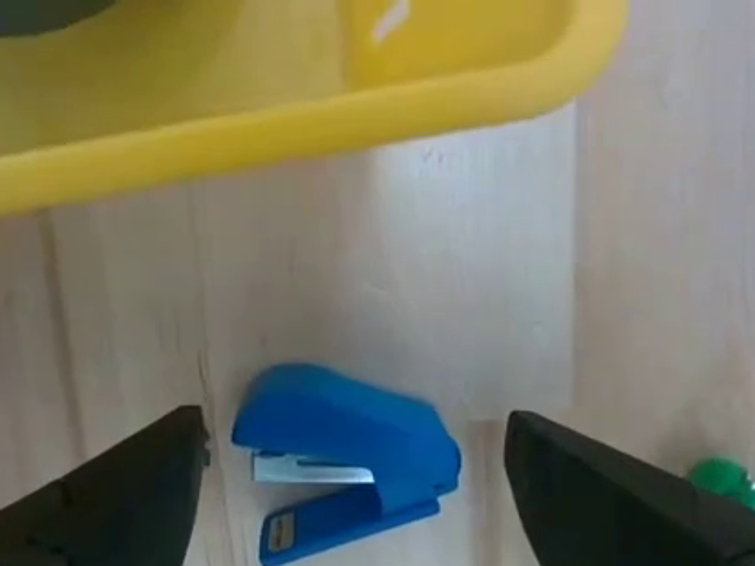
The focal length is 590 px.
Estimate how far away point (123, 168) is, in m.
0.049
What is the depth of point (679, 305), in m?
0.110
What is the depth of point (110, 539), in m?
0.067
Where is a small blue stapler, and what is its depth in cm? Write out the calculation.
Location: (346, 459)
Edges: (252, 474), (438, 413)
Apparent size = sqrt((438 - 252)**2 + (474 - 413)**2) = 196 px
Actual size ~ 3.5 cm
Distance = focal length * actual size / apparent size = 590 * 3.5 / 196 = 10.5 cm
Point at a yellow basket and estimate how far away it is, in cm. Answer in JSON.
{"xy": [138, 110], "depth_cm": 10.3}
